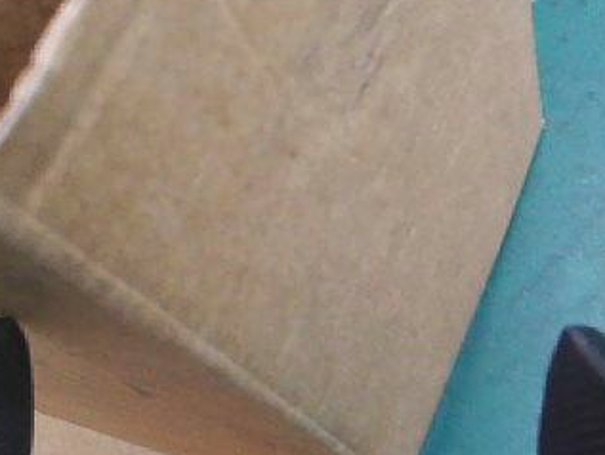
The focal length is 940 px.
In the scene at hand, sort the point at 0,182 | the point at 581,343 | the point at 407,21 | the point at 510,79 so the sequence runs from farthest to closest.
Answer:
1. the point at 510,79
2. the point at 407,21
3. the point at 581,343
4. the point at 0,182

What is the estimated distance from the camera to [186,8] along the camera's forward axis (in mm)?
94

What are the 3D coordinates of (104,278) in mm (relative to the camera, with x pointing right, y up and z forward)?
(-20, -5, 97)

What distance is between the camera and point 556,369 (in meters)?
0.119

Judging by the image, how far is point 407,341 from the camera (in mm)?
198

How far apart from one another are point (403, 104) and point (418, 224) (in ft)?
0.109

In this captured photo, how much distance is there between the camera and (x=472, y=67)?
0.177 meters

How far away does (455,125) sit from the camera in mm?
179

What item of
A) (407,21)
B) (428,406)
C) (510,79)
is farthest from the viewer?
(428,406)

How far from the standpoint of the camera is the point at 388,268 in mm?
172

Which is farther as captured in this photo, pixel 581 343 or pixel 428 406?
pixel 428 406

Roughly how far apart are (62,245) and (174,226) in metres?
0.018

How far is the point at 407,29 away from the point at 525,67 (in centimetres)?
7.5

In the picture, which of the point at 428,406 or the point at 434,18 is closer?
the point at 434,18

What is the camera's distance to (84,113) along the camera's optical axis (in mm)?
86

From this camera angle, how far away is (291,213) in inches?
5.11

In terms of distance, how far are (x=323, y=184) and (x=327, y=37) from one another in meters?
0.023

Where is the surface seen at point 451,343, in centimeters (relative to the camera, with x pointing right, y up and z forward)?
(3.6, -2.8, 23.3)

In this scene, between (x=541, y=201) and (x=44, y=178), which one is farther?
(x=541, y=201)

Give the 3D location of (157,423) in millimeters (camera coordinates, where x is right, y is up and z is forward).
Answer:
(-30, -41, 202)

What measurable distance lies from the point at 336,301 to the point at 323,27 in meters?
0.051

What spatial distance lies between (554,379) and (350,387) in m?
0.060

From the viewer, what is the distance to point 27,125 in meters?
0.080
